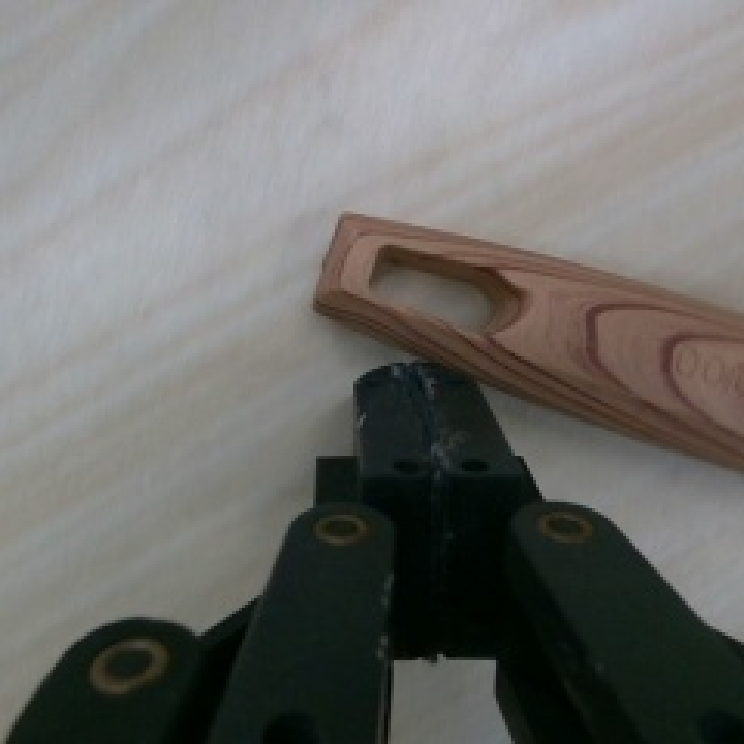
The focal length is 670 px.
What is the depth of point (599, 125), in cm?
10.9
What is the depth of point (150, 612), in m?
0.106
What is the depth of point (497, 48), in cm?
10.6
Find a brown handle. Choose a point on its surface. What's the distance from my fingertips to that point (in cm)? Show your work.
Where the fingertips would meet: pixel (417, 410), depth ≈ 11.2 cm
Brown handle: pixel (615, 348), depth ≈ 10.4 cm
Ahead = object depth − fingertip depth = 10.4 − 11.2 = -0.8 cm
Right of the fingertips ≈ 3.0 cm
Down from the fingertips ≈ -1.0 cm
Distance = √(ahead² + right² + down²) = √((-0.8)² + 3.0² + (-1.0)²) = 3.3 cm
